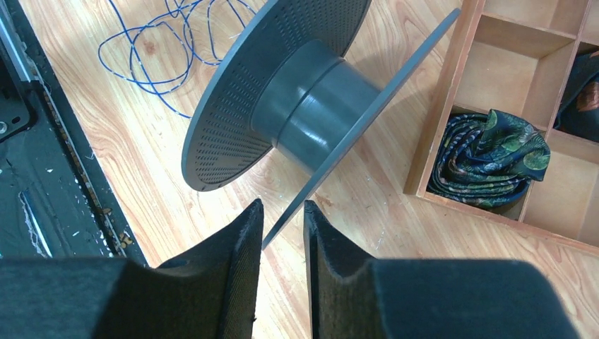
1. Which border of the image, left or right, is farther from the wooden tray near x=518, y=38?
Left
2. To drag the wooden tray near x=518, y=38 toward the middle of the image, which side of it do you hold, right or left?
Left
